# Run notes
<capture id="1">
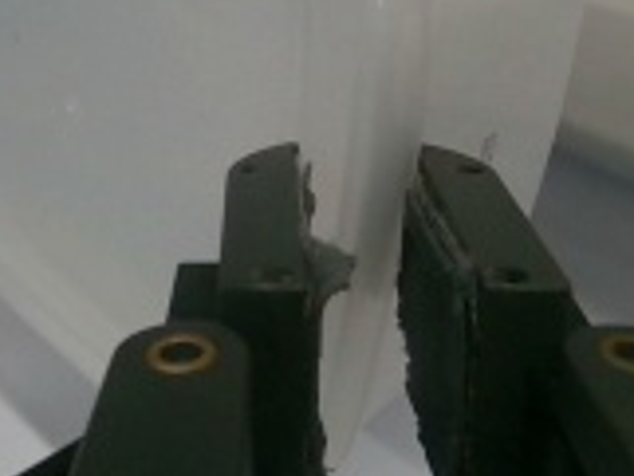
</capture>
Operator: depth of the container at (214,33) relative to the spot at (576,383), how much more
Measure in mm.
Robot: ~53 millimeters
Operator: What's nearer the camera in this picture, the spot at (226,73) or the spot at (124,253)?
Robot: the spot at (226,73)
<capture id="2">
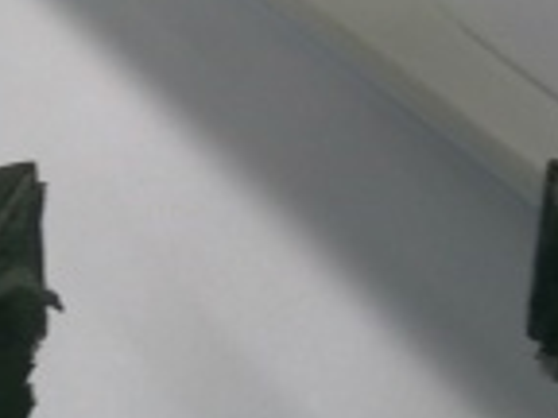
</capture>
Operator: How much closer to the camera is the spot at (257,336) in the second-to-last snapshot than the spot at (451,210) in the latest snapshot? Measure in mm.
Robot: 123 millimeters
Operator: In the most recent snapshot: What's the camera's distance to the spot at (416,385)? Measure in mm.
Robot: ~176 millimeters
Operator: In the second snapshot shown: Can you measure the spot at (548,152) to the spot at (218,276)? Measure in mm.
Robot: ~78 millimeters
